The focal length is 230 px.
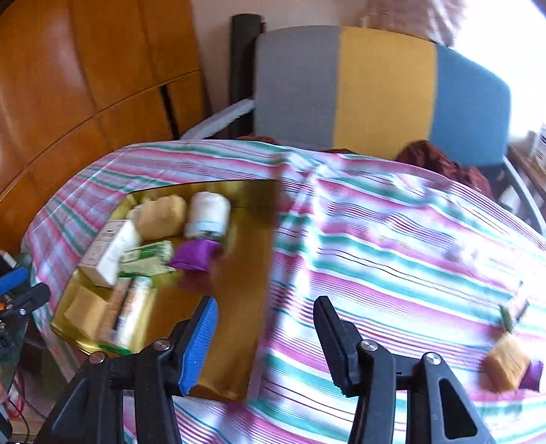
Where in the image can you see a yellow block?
(507,366)

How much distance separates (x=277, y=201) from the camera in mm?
338

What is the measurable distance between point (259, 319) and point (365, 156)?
444mm

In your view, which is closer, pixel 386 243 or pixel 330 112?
pixel 386 243

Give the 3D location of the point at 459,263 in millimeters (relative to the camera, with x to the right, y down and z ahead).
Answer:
(283, 56, 258)

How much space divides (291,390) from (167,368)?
0.16m

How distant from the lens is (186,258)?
0.860 feet

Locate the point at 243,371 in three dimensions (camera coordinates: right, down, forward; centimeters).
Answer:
(-2.8, 14.6, 19.0)

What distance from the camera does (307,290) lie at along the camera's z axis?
252 mm

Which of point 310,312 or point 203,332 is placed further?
point 310,312

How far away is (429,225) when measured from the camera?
312 millimetres

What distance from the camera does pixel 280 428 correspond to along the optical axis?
141 millimetres

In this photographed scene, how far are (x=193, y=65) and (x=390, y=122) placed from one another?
114.8 cm

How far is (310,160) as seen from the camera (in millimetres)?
454

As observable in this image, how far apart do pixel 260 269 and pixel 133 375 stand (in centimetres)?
22.6

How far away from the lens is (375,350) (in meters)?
0.07

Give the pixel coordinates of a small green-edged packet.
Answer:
(514, 310)

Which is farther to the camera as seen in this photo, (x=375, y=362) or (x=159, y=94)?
(x=159, y=94)

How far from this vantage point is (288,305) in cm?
23.1
